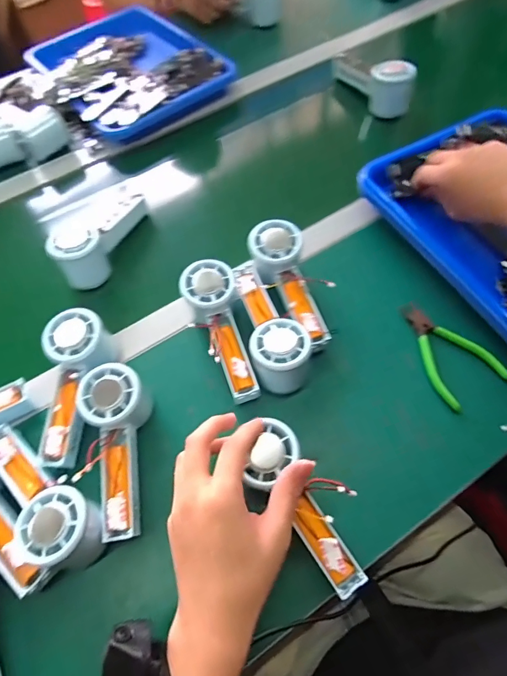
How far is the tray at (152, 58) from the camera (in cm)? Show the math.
Endpoints: (24, 54), (236, 79)
True size ~ 36.1 cm
Size in pixels = sqrt((236 - 24)**2 + (79 - 54)**2) = 213 px
Focal length ~ 400 px
Distance = focal length * true size / size in pixels = 400 * 36.1 / 213 = 67.8 cm
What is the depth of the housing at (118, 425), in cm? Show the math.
Endpoints: (105, 364), (139, 535)
True size ~ 16.5 cm
Size in pixels = sqrt((139 - 105)**2 + (535 - 364)**2) = 174 px
Distance = focal length * true size / size in pixels = 400 * 16.5 / 174 = 37.9 cm
